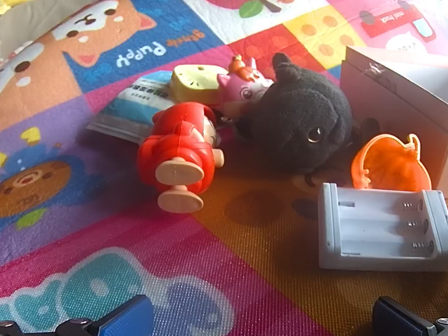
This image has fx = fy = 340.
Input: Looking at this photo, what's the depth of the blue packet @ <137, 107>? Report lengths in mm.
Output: 268 mm
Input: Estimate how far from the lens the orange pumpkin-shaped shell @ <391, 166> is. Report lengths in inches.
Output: 7.9 in
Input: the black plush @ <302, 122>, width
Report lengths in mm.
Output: 65 mm
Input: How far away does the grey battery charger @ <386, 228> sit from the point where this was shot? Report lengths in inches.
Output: 7.2 in
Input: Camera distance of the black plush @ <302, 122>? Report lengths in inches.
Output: 8.2 in
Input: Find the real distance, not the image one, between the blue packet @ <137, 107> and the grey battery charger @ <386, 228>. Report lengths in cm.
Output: 21.9 cm
